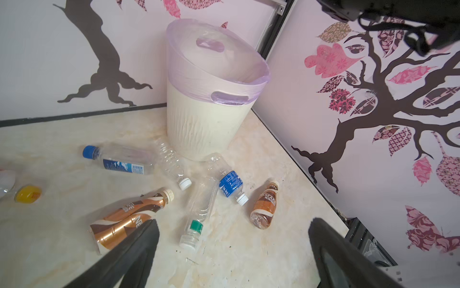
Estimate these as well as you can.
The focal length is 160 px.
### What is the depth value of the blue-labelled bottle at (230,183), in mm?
Around 461 millimetres.

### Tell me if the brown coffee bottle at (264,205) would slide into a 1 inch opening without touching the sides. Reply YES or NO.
NO.

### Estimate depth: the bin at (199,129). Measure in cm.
The bin at (199,129) sits about 41.8 centimetres away.

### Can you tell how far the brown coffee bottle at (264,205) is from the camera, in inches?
Close to 17.9 inches.

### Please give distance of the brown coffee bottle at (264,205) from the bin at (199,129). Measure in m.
About 0.268 metres.

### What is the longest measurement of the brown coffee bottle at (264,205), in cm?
Approximately 16.1 centimetres.

